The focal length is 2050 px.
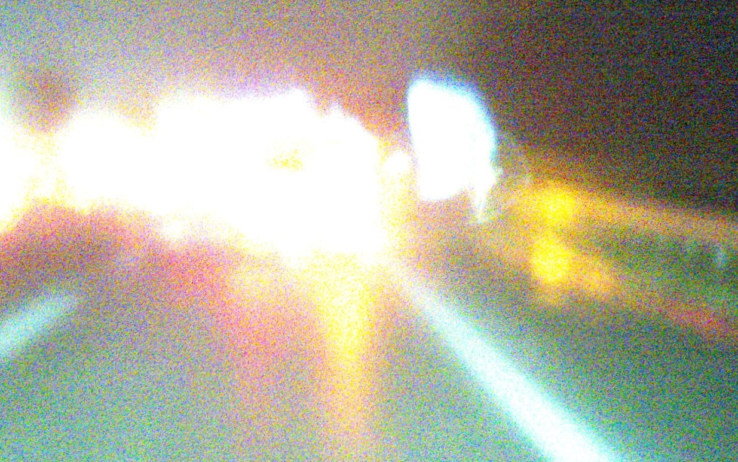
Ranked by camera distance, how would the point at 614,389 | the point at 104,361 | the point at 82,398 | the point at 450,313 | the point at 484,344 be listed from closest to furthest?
the point at 82,398 < the point at 614,389 < the point at 104,361 < the point at 484,344 < the point at 450,313

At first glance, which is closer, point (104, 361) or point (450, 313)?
point (104, 361)

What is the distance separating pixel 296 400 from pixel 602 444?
94.9 inches

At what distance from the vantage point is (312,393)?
12970 millimetres

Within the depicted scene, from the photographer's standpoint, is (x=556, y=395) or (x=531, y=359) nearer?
(x=556, y=395)

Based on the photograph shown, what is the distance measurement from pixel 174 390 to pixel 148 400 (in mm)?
241

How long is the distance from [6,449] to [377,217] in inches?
641

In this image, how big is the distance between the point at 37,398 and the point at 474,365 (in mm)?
3664

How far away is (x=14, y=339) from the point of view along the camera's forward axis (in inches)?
646

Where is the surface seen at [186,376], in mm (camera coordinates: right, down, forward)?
(-1276, 1013, 14342)

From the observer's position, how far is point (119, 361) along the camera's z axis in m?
14.8

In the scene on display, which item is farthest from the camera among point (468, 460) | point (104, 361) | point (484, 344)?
point (484, 344)

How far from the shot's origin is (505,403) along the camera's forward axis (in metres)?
12.9

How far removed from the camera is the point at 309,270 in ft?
88.1

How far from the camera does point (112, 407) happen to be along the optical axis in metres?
12.2

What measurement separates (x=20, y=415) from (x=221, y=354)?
3428 millimetres

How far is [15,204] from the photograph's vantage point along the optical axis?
49.7 metres

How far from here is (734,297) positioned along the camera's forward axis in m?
21.6

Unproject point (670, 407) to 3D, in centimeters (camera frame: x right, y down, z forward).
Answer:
(182, 106, 1248)

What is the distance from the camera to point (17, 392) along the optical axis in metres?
13.0

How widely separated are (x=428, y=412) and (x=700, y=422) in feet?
5.17

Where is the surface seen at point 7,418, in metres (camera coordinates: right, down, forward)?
(-2.03, 1.04, 11.47)

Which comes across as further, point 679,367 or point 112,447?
point 679,367
